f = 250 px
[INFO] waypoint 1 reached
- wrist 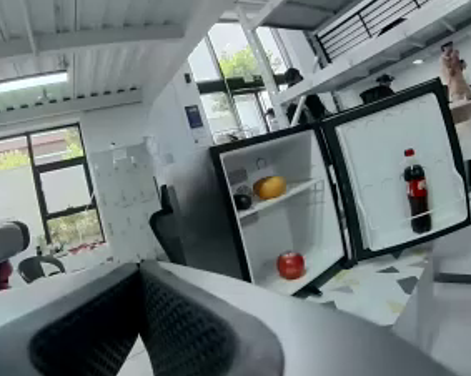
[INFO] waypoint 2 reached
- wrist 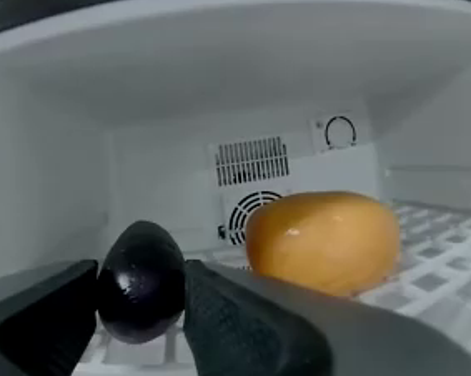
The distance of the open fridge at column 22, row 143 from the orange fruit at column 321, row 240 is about 0.5 ft.
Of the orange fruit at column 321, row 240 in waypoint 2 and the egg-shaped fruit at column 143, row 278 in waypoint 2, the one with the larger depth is the orange fruit.
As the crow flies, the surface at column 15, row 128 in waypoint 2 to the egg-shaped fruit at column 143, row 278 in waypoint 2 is 0.3 ft.
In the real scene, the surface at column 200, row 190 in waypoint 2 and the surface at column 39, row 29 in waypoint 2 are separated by 0.8 ft, point to point.
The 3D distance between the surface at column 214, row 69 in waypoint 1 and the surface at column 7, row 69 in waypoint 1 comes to 13.2 ft.
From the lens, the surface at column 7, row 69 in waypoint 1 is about 5.9 ft away.
